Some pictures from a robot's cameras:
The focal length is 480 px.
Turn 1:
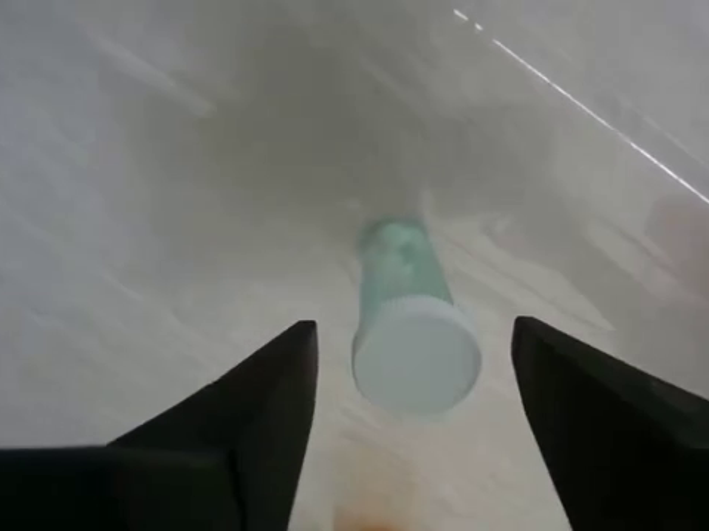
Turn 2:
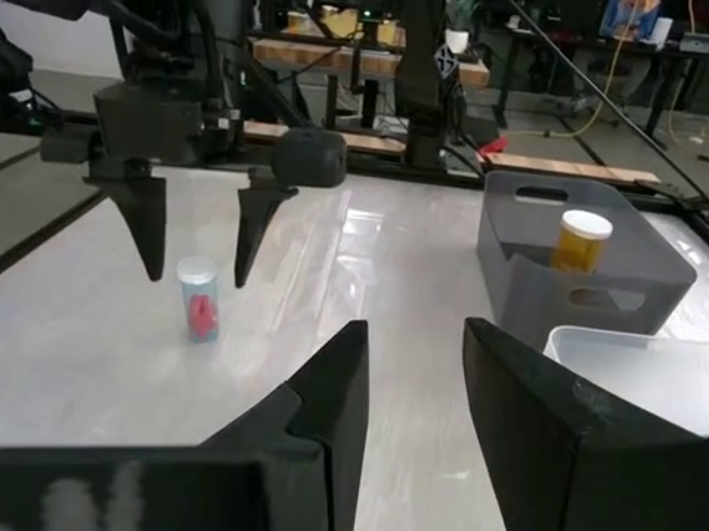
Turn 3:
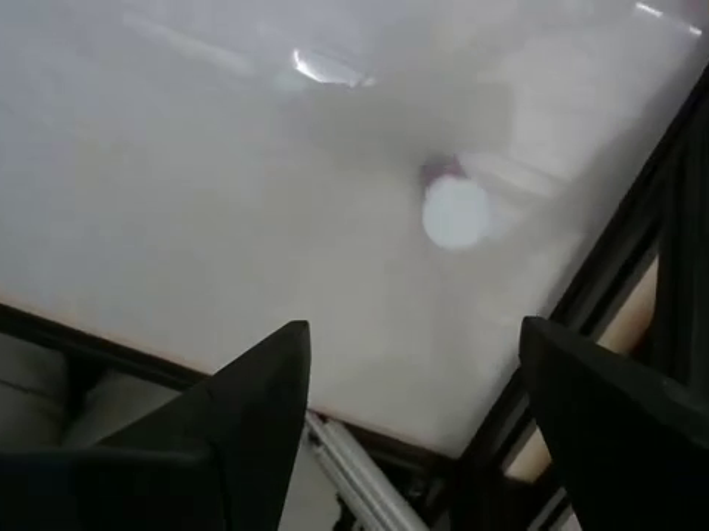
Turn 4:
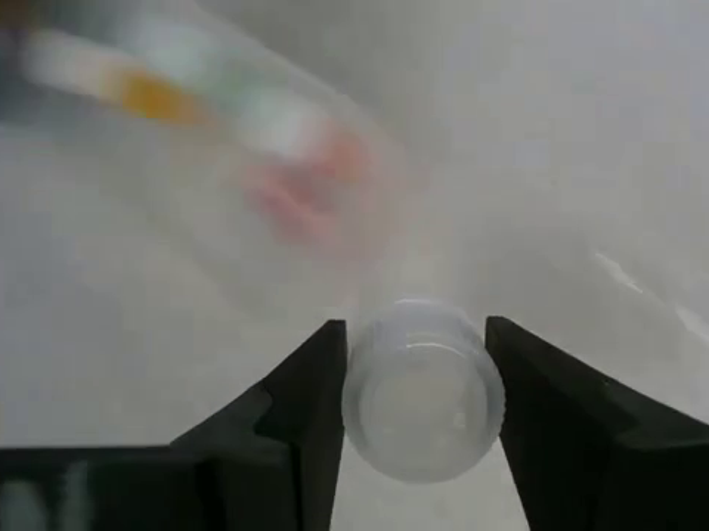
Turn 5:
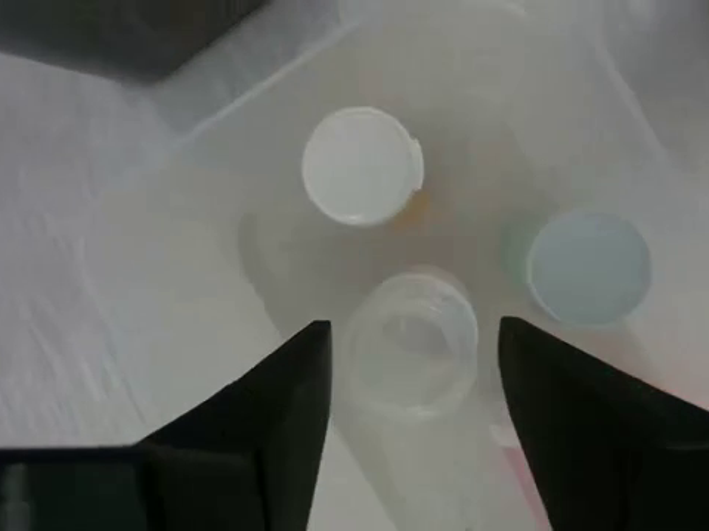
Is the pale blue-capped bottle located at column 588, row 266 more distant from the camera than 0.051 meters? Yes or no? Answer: yes
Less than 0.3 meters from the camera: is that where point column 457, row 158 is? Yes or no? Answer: yes
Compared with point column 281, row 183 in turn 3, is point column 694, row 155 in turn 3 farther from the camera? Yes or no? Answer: no
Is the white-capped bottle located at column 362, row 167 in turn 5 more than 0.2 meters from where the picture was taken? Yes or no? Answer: no
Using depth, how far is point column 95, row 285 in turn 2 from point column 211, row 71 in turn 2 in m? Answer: 0.228 meters
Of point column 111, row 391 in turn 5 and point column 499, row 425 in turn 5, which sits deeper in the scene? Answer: point column 111, row 391 in turn 5
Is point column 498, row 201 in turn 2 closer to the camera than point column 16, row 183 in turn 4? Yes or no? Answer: no
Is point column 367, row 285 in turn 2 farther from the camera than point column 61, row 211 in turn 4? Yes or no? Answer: yes
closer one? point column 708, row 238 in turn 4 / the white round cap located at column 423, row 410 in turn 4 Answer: the white round cap located at column 423, row 410 in turn 4
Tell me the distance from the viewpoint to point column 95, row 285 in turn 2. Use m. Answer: 0.414 meters
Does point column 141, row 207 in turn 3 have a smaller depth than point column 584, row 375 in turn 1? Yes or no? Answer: no
